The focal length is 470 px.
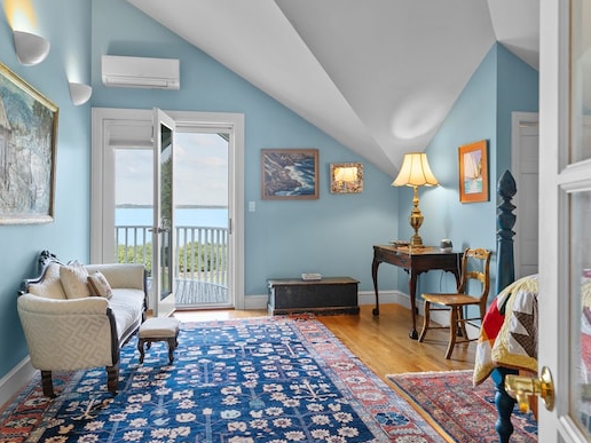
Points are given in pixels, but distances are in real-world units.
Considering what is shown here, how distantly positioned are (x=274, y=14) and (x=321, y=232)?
99.9 inches

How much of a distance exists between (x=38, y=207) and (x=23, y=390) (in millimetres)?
1206

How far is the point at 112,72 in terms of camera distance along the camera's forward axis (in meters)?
4.71

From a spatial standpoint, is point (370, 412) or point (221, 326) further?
point (221, 326)

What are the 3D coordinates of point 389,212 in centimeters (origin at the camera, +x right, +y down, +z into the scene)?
(111, -11, 548)

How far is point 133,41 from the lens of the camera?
491 centimetres

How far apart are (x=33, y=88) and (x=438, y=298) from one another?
3.25m

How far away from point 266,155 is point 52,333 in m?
3.14

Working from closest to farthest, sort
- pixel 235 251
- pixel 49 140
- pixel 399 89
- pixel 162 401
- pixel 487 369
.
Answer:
pixel 487 369 → pixel 162 401 → pixel 49 140 → pixel 399 89 → pixel 235 251

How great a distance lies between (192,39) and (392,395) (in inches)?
158

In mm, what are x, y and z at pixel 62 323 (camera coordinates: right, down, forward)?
(-1282, 560, 2549)

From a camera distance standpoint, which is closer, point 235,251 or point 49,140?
point 49,140

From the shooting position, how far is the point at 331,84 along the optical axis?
4088 millimetres

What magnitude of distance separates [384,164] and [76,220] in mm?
3221

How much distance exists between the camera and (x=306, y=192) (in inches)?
208

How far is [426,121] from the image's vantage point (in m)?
4.46

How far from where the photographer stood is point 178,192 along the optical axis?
19.8 ft

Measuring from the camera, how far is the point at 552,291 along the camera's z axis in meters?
0.68

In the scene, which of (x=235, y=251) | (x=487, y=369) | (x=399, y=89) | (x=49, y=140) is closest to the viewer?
(x=487, y=369)

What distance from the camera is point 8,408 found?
2591mm

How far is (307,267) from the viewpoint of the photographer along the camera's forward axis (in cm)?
533

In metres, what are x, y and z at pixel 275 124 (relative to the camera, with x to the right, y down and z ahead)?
(-0.23, -1.10, 5.23)

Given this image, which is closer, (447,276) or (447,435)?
(447,435)
